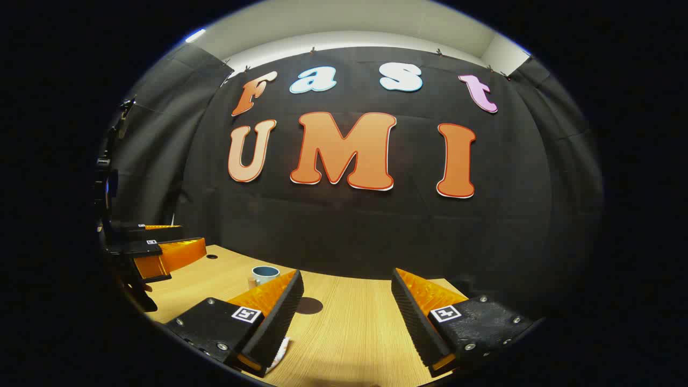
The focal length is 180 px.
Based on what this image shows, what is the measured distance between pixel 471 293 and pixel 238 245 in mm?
1072

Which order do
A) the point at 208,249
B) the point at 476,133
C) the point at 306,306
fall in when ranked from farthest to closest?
the point at 208,249 → the point at 476,133 → the point at 306,306

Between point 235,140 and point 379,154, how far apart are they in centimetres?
65.8

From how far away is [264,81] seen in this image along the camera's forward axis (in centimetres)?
61.9

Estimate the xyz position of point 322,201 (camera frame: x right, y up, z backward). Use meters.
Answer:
(-0.075, -0.011, -0.566)

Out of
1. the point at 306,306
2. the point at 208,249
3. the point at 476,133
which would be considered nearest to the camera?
the point at 306,306

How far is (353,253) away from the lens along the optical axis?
0.566 m

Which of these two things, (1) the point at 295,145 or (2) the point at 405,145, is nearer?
(2) the point at 405,145

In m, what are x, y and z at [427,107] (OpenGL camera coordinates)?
(0.290, 0.366, -0.481)

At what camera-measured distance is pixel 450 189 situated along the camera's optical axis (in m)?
0.478

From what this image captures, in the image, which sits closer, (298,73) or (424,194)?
(424,194)

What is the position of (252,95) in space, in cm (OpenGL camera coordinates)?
(-47.5, 59.1, -63.3)

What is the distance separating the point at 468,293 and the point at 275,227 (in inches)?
34.59

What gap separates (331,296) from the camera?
0.439 metres

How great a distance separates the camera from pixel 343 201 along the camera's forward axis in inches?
21.74

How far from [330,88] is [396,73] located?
288 mm

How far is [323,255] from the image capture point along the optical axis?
0.587 meters

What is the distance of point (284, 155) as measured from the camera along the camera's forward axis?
23.06 inches

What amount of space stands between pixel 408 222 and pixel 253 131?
28.90 inches

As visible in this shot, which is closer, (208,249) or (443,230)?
(443,230)

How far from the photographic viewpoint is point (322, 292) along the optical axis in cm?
46.4

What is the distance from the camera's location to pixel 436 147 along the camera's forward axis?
0.479 metres

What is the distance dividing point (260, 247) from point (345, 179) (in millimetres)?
473
